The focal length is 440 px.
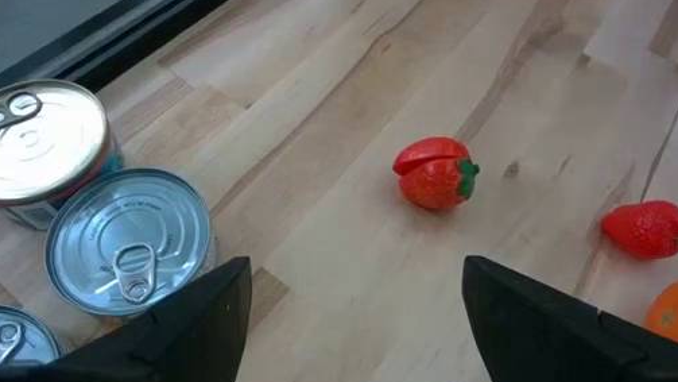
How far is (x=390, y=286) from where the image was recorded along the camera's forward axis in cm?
26.0

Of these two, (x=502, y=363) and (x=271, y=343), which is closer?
(x=502, y=363)

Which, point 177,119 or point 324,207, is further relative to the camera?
point 177,119

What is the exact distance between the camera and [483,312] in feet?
0.313

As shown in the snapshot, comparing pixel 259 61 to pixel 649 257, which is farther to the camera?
pixel 259 61

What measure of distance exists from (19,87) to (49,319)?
0.467 feet

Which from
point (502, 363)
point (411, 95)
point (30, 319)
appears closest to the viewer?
point (502, 363)

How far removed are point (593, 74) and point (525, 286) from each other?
355mm

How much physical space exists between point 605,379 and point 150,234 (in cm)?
21.7

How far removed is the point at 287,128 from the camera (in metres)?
0.313

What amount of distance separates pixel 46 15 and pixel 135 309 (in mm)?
278

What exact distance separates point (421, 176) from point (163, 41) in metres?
0.233

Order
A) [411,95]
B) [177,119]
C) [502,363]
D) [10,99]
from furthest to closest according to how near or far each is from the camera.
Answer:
[411,95] > [177,119] > [10,99] > [502,363]

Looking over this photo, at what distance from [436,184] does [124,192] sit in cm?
18.0

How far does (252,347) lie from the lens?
9.25 inches

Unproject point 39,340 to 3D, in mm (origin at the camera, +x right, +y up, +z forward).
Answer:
(-140, -70, 196)

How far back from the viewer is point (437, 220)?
0.287 m

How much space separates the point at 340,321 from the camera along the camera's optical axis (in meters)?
0.247

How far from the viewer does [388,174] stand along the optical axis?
30.1 centimetres

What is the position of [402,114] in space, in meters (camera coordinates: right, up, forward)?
(0.047, 0.058, 0.331)

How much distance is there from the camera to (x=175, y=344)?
6.3 cm

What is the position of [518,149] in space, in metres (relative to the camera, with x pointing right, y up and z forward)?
(0.130, 0.030, 0.323)

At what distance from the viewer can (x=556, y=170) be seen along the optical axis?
1.040ft
